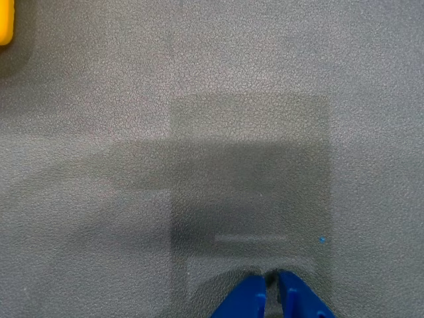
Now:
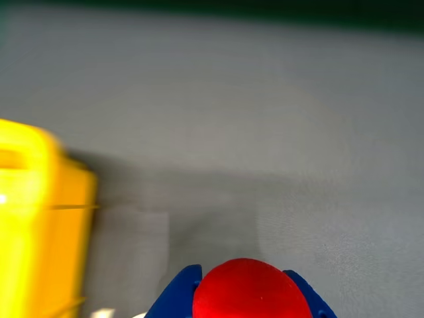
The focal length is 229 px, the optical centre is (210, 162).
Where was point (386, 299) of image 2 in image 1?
out of view
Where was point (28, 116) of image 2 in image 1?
out of view
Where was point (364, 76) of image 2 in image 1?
out of view
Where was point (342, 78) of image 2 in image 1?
out of view
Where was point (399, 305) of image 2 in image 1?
out of view
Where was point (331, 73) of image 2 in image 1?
out of view
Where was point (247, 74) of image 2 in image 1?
out of view
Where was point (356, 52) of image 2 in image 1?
out of view
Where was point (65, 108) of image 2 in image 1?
out of view
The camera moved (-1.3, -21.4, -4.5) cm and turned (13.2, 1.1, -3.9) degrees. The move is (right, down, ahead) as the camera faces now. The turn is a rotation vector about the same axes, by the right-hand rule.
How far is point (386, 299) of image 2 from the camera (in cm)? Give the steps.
Match in image 1: out of view, so can't triangulate
Depth by eye ≈ 14.7 cm
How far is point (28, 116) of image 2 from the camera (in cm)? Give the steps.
Match in image 1: out of view, so can't triangulate
Depth by eye ≈ 17.7 cm
